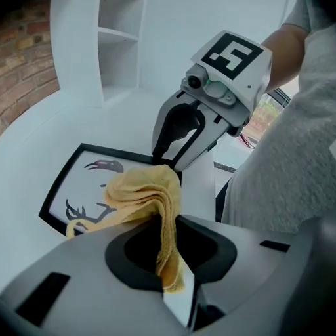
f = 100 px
distance camera to the point at 140,92 - 40.8 cm
depth order the cloth at 143,193 vs the point at 100,121 - farther - the point at 100,121
the point at 230,151 depth from viewpoint - 105.3 cm
the point at 189,194 or the point at 148,119 in front - the point at 189,194
the cloth at 143,193 distance from the point at 148,119 - 22.7 cm
the point at 183,84–the point at 140,92 distance - 40.8 cm
the point at 183,84 depth - 12.3 cm
